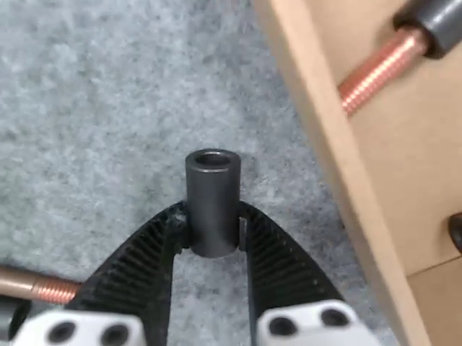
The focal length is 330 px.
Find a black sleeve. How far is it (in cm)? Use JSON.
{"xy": [213, 199], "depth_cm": 10.5}
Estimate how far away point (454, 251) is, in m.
0.137
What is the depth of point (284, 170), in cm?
12.0
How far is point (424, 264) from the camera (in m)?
0.138
